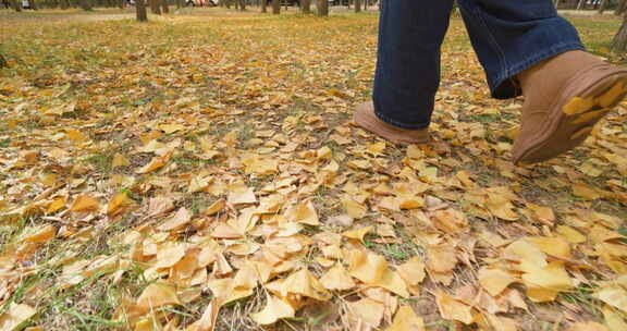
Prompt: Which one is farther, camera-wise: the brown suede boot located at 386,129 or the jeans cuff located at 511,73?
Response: The brown suede boot.

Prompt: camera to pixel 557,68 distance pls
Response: 0.606 metres.

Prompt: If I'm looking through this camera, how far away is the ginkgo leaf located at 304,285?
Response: 0.455 metres.

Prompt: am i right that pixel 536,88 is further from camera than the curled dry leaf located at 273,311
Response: Yes.

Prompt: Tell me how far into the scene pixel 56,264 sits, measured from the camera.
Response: 0.513 metres.

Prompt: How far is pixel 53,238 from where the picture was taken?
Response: 0.563 metres.

